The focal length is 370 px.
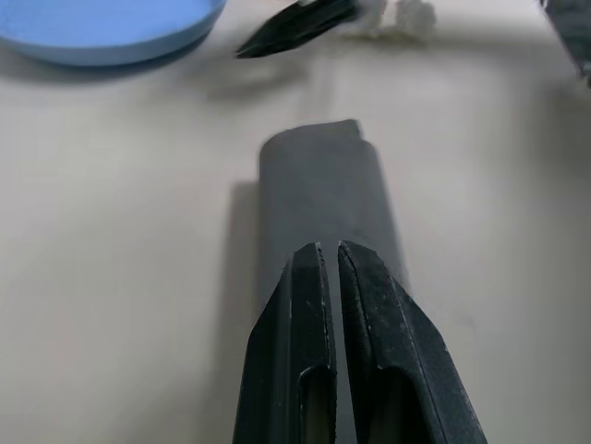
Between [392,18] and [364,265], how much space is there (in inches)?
11.56

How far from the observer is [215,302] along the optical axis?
15.8 centimetres

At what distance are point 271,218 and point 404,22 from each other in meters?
0.241

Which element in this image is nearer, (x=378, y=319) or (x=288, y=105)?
(x=378, y=319)

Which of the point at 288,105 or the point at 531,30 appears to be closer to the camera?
the point at 288,105

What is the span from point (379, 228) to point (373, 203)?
0.037ft

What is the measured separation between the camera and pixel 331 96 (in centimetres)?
25.1

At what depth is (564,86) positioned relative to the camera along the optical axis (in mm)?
274

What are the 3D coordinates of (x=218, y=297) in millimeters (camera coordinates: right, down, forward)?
(-34, 33, 159)

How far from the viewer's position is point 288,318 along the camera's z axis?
0.066 metres

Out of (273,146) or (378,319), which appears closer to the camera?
(378,319)

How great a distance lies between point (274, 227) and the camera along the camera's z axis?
0.484 ft

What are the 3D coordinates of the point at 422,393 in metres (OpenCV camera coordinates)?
(0.019, 0.026, 0.055)

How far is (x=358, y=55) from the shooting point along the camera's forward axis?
28.4 cm

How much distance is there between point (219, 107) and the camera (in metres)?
0.237

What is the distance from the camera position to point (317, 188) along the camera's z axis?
0.499 ft

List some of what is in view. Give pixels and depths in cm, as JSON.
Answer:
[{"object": "case", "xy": [323, 185], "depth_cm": 15.3}]
